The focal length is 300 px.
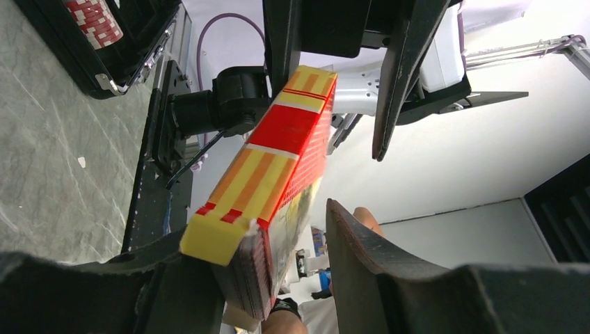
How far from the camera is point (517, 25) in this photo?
0.79 metres

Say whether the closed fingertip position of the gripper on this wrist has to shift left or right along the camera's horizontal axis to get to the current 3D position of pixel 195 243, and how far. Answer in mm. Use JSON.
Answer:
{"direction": "left", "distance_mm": 20}

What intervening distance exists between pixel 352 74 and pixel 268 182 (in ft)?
1.37

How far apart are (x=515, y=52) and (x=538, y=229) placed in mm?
2417

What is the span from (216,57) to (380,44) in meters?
0.61

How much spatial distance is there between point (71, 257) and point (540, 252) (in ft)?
10.47

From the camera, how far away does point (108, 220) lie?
0.920ft

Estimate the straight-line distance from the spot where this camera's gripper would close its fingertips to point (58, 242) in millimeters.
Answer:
189

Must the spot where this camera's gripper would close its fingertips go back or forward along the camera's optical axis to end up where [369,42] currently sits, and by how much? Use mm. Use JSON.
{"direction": "forward", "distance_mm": 37}

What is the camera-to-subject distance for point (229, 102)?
407 millimetres

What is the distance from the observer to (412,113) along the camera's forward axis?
0.46m

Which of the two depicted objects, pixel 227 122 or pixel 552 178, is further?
pixel 552 178

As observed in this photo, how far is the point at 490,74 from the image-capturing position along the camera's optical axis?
113.9 centimetres

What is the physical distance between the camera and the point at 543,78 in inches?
47.35

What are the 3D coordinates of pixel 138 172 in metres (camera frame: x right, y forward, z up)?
(-0.182, 0.349, -0.004)

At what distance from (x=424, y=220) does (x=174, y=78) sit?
260.5cm

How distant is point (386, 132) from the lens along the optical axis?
141mm

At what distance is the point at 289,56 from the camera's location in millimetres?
140

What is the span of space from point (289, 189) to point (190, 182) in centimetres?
42.0

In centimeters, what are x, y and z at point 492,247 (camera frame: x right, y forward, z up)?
(166.9, 249.8, -65.9)

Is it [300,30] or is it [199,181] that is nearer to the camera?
[300,30]

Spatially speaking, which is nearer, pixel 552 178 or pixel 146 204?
pixel 146 204

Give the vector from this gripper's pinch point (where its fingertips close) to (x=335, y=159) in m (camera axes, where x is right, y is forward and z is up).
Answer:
(0.220, 1.434, 0.066)

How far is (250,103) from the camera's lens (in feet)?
1.34

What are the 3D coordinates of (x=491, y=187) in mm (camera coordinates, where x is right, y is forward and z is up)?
(1470, 2217, -139)

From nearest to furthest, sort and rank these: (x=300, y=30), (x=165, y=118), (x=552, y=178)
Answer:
(x=300, y=30) → (x=165, y=118) → (x=552, y=178)

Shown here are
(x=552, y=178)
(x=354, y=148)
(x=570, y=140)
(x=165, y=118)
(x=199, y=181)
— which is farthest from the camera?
(x=552, y=178)
